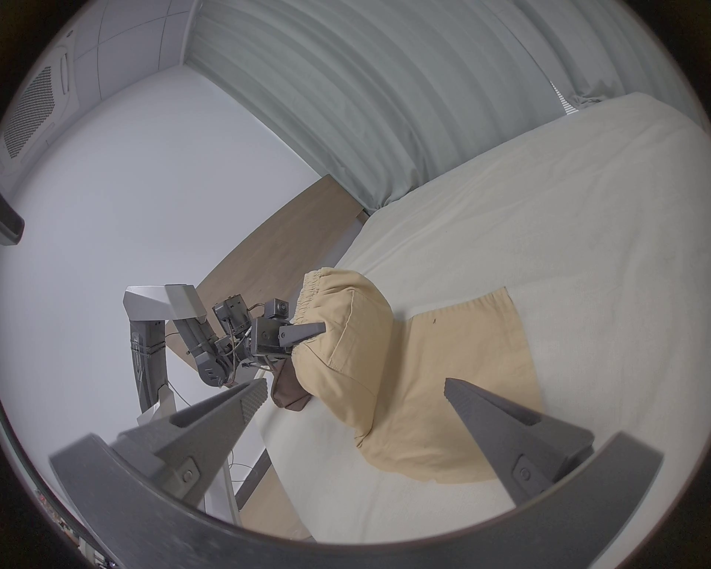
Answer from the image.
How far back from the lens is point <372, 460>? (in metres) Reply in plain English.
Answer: The depth of point <372, 460> is 0.213 metres.
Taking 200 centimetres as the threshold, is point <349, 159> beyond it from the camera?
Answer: No.
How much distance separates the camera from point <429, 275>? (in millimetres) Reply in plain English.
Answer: In camera coordinates, point <429, 275> has a depth of 441 millimetres.
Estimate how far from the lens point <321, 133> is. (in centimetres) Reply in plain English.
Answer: The camera is separated from point <321, 133> by 111.4 centimetres.
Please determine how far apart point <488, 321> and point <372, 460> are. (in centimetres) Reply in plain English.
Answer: Measured point to point, point <488, 321> and point <372, 460> are 25.9 centimetres apart.
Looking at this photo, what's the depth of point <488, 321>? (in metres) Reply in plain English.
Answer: Point <488, 321> has a depth from the camera of 0.238 metres.
